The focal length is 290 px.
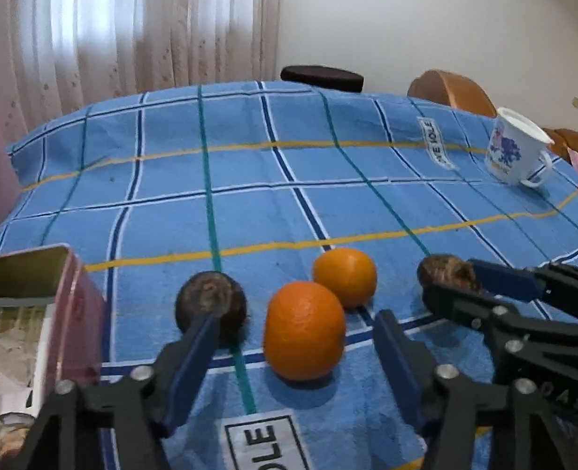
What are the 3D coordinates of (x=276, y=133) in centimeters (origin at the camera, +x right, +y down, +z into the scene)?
(-1.5, -11.8, 31.9)

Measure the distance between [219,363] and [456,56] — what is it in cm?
262.1

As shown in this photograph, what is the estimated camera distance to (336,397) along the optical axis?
0.406 feet

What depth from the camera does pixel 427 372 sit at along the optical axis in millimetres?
71

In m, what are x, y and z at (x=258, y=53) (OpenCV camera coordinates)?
(-0.238, -1.358, 1.828)

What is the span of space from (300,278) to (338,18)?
249.7cm

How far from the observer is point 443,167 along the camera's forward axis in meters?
0.33

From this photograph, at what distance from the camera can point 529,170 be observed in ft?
1.01

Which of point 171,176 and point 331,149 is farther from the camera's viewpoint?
point 331,149

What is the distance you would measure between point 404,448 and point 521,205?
13.64 inches

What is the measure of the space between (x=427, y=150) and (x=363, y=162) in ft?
0.41

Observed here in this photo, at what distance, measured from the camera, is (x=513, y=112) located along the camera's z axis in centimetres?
32.0

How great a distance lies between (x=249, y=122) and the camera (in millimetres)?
317

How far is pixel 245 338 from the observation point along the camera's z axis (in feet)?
0.48

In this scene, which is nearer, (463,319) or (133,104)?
(463,319)

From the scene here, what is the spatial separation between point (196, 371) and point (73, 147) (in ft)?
1.12

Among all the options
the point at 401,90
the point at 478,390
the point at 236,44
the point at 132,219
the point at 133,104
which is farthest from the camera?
the point at 401,90

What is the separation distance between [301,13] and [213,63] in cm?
109.3

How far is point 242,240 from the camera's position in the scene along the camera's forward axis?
20.3cm

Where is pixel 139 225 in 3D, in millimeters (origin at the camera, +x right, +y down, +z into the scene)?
(-119, -8, 207)

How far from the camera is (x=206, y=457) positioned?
3.77 inches

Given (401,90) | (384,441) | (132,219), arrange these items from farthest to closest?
(401,90) → (132,219) → (384,441)

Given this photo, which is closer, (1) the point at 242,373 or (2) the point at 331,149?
(1) the point at 242,373
